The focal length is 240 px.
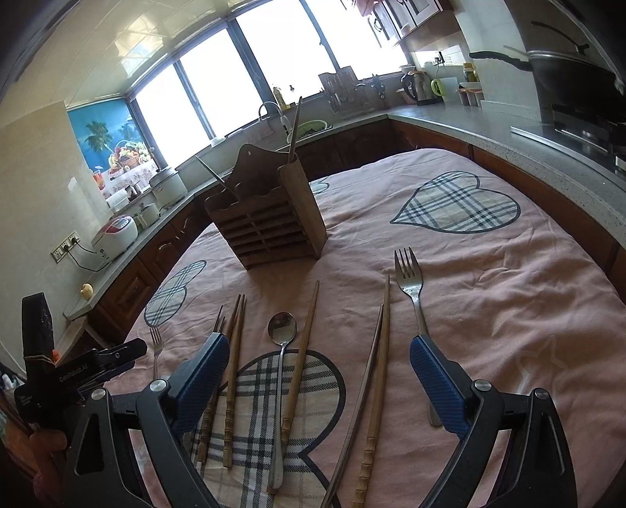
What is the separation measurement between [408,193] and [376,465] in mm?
380

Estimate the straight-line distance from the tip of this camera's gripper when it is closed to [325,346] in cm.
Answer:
9.1

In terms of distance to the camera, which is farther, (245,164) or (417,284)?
(245,164)

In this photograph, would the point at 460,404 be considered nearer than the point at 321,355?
Yes

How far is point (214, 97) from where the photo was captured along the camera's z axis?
187.7 centimetres

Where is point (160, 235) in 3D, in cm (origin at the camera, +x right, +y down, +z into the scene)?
(-91.2, -18.7, 117.8)

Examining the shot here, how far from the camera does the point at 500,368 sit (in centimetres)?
12.1

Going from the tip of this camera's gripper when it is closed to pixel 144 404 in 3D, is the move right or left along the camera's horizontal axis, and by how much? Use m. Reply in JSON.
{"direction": "left", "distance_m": 0.058}

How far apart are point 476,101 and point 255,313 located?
45.56 inches

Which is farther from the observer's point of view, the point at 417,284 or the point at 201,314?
the point at 201,314

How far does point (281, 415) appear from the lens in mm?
169

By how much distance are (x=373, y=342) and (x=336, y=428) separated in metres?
0.08

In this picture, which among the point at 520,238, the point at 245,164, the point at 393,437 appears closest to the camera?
the point at 393,437

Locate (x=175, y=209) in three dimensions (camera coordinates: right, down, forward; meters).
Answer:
(-0.913, -0.375, 1.324)

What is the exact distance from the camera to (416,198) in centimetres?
35.3

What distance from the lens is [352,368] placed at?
185 mm

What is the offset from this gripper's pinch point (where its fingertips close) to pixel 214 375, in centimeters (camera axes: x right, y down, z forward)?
(-4.7, 1.1, -3.7)

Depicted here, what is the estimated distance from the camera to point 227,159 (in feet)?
6.84

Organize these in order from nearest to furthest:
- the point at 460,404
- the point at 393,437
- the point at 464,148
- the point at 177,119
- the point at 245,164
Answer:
1. the point at 460,404
2. the point at 393,437
3. the point at 245,164
4. the point at 464,148
5. the point at 177,119

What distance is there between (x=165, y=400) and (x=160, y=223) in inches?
56.75

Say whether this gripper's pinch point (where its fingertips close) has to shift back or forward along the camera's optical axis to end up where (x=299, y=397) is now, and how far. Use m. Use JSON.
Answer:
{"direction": "forward", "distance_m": 0.052}

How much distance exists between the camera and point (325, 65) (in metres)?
1.78

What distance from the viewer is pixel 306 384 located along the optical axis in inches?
7.43

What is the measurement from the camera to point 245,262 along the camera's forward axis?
37.9cm

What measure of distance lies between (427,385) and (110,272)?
131.9 cm

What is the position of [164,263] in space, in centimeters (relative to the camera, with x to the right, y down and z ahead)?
(-87.5, -2.5, 117.6)

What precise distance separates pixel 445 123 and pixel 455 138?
0.332 feet
